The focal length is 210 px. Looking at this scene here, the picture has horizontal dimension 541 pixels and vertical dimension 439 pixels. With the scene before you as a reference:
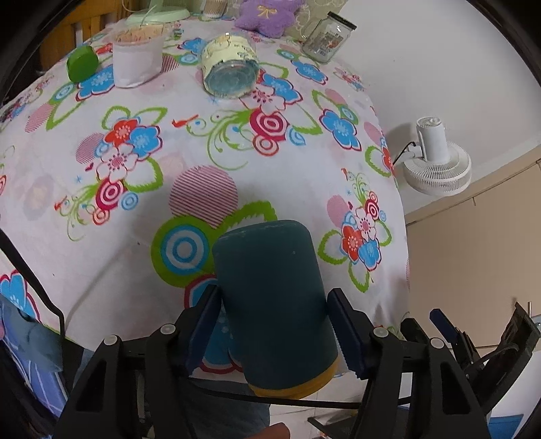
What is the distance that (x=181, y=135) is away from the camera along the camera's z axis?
0.563ft

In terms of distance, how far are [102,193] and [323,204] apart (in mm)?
215

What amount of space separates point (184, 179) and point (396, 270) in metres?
0.267

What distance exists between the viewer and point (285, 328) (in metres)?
0.095

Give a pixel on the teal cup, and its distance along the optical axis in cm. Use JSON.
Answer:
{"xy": [274, 304], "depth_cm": 9.8}

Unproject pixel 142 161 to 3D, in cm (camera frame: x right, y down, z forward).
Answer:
(-11.6, -6.6, 15.0)

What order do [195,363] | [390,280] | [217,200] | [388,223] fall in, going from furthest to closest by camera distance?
1. [388,223]
2. [390,280]
3. [217,200]
4. [195,363]

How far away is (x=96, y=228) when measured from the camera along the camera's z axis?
0.397 feet

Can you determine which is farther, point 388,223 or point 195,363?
point 388,223

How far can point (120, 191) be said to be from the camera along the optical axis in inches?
5.38

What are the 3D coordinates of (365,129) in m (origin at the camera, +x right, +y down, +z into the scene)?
(0.170, -0.194, 0.316)

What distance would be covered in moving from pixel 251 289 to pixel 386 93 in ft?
2.528

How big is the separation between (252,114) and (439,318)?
347mm

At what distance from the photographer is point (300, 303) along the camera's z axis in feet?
0.329

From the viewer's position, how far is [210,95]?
200 millimetres

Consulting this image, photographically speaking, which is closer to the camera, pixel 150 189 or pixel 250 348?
pixel 250 348

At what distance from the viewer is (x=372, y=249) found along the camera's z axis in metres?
0.227

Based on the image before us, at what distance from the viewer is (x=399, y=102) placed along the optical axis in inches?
20.63
